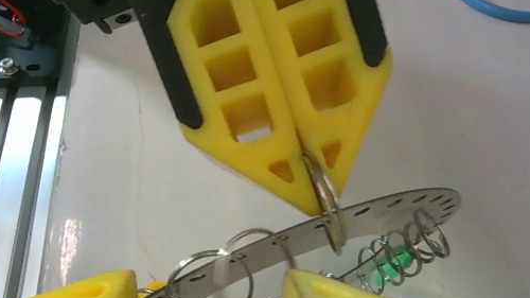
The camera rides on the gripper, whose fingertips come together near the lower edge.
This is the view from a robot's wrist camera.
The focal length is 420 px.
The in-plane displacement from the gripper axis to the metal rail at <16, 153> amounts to 13 cm left and 6 cm down.
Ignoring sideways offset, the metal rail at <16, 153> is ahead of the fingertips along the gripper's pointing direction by 18 cm.
